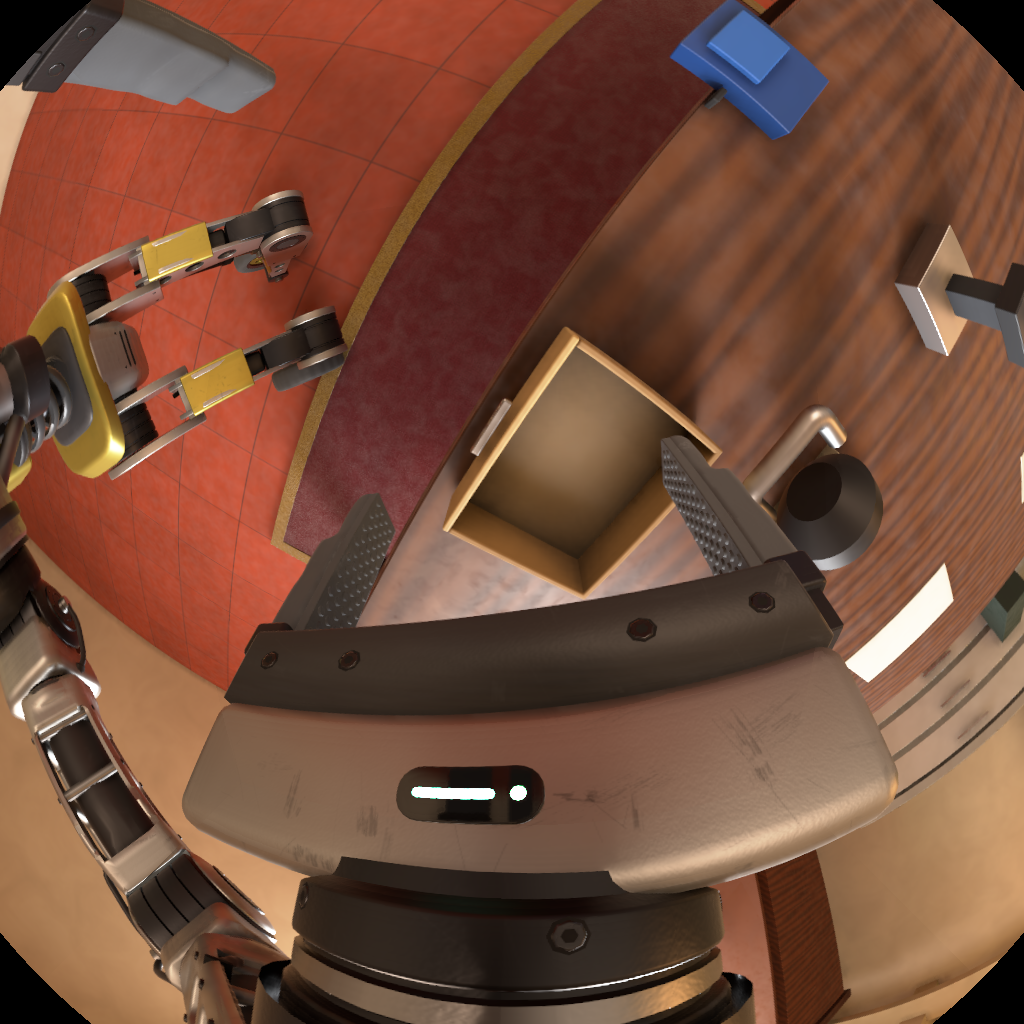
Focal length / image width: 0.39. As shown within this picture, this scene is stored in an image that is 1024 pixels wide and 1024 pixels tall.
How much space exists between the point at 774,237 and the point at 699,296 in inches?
3.79

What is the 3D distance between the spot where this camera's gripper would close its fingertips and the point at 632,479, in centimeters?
22.0

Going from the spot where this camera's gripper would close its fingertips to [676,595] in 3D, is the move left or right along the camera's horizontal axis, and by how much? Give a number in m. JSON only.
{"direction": "right", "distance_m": 0.024}

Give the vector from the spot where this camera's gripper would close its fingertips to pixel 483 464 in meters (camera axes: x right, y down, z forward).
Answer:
(-0.024, -0.025, 0.135)

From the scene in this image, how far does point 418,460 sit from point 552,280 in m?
0.646

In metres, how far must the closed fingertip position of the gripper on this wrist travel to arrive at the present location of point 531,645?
0.097

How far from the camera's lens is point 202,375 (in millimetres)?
462

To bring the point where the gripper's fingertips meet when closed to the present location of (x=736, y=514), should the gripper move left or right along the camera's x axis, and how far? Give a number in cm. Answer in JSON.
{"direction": "right", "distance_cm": 5.5}

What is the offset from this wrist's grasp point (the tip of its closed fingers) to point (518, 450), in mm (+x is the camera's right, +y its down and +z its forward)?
(3, -42, 181)

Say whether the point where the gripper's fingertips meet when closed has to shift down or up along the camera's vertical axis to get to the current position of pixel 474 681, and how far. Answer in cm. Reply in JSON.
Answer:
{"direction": "down", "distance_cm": 3.5}

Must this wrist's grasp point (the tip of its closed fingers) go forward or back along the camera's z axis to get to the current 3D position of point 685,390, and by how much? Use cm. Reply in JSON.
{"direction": "forward", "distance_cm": 15.4}

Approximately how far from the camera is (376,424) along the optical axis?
1.119 m

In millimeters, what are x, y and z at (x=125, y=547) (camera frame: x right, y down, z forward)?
(-2157, 198, 1479)

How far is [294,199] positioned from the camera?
18.12 inches

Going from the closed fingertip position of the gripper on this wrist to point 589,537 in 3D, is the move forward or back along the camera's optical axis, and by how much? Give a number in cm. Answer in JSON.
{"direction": "forward", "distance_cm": 22.8}

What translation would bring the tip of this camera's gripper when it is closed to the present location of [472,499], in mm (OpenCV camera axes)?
(-39, -2, 208)

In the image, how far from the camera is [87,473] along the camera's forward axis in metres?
0.358

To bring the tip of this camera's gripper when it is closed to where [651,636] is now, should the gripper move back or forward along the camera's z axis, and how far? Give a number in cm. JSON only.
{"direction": "back", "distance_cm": 9.7}

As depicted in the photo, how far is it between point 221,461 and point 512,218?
1.276 meters

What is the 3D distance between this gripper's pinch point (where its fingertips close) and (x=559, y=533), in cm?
23.2
